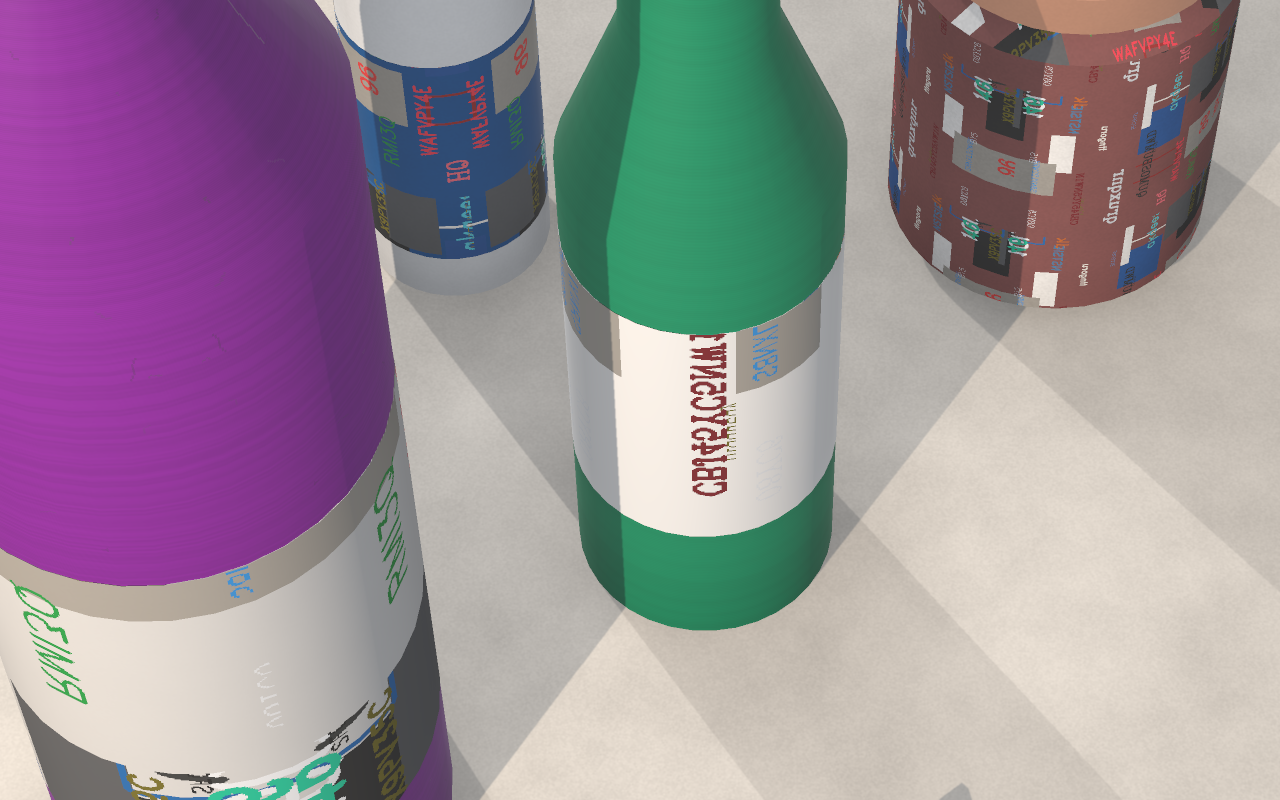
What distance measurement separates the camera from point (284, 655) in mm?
622

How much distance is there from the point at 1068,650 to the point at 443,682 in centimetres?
14.4

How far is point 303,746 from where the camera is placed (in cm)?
65.0

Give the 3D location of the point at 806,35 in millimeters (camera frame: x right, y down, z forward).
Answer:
(44, -96, 870)

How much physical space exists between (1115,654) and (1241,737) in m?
0.035

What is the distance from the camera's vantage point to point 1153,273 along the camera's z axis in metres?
0.810

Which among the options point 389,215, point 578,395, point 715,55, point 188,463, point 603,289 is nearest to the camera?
point 188,463

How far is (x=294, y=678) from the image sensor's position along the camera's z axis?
63.0cm

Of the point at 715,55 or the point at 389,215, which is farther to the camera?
the point at 389,215

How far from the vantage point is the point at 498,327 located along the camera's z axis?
817 millimetres

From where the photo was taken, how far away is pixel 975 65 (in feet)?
2.453

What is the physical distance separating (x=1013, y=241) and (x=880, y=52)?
0.097 meters

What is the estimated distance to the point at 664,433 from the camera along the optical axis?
2.299ft

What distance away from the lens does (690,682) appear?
0.756 m

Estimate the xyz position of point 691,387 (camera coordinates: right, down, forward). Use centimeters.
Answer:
(1.1, -0.3, 68.5)

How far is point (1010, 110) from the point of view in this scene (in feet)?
2.470

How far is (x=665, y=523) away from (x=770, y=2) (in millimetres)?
149

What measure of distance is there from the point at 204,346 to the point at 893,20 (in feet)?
1.220

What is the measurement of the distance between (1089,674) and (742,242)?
0.536ft

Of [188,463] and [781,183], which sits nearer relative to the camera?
[188,463]

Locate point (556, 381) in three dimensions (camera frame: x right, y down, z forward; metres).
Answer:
(-0.020, -0.005, 0.806)

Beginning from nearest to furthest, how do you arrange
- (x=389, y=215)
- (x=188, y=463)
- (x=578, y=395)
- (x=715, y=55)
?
(x=188, y=463)
(x=715, y=55)
(x=578, y=395)
(x=389, y=215)

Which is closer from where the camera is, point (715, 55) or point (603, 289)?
point (715, 55)
